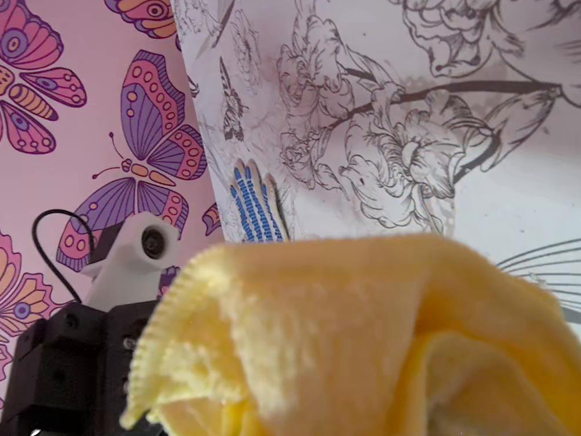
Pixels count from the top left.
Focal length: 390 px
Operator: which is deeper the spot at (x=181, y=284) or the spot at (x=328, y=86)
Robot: The spot at (x=328, y=86).
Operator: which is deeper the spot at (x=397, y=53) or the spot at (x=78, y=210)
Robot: The spot at (x=78, y=210).
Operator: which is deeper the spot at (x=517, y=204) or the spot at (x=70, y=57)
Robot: The spot at (x=70, y=57).
